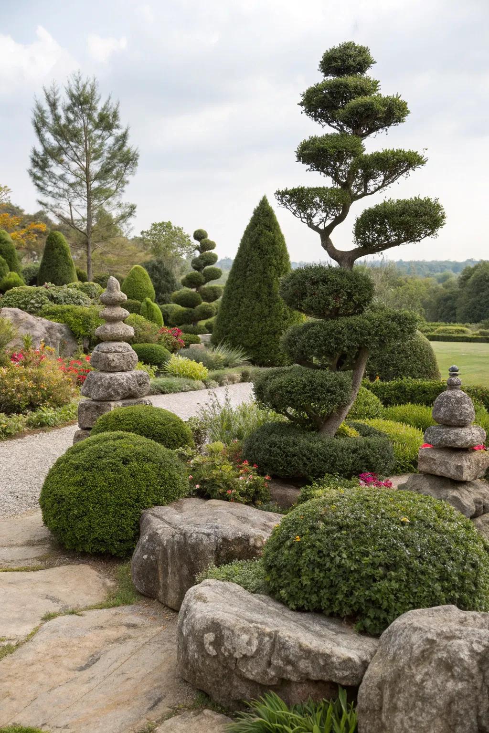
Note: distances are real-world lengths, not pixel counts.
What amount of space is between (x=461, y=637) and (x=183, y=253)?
41954 mm

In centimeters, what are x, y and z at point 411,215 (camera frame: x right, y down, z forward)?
(164, -148, 557)

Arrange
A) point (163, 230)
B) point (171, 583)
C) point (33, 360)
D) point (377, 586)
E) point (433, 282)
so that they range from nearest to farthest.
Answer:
point (377, 586) → point (171, 583) → point (33, 360) → point (163, 230) → point (433, 282)

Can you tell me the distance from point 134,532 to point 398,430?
469cm

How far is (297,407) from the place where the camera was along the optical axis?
19.1 ft

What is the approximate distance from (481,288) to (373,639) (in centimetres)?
3417

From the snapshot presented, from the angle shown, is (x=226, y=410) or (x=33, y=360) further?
(x=33, y=360)

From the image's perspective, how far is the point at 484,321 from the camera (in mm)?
28047

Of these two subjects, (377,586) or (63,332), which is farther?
(63,332)

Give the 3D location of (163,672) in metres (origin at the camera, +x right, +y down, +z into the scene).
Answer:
(-0.43, 1.63, 3.02)

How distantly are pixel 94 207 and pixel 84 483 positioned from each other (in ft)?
93.1

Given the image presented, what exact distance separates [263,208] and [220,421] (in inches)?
374

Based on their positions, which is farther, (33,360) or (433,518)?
(33,360)

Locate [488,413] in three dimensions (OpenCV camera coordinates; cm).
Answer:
(398, 76, 927)

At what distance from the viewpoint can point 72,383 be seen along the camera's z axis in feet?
38.0

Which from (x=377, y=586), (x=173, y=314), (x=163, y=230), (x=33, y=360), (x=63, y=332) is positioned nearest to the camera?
(x=377, y=586)

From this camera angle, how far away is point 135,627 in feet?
11.9

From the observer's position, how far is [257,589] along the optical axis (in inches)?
131

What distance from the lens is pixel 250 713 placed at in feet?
8.48

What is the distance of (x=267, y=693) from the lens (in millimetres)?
2576

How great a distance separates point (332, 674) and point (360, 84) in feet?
18.3

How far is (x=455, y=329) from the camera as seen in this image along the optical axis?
78.0 feet

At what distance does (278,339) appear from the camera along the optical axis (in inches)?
615
